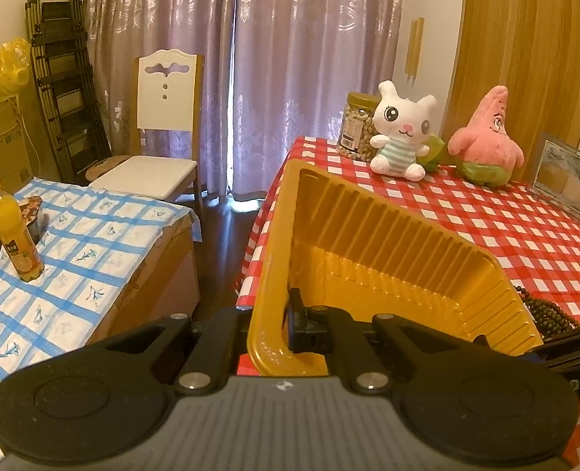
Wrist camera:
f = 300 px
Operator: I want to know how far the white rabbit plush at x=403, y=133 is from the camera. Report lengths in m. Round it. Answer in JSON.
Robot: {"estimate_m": 0.5}
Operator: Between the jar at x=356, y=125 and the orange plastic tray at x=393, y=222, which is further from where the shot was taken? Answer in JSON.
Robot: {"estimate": "jar"}
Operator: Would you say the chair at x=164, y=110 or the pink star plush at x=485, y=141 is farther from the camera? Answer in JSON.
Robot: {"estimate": "chair"}
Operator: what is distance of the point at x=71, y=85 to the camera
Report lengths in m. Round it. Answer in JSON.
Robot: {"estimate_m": 1.4}
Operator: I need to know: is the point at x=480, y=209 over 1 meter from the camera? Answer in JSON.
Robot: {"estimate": false}
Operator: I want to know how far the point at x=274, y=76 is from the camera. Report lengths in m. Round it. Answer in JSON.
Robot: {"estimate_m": 1.4}
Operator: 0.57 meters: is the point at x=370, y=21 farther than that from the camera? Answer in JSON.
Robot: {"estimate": true}
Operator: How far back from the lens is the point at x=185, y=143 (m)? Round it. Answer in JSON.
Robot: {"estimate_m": 1.6}
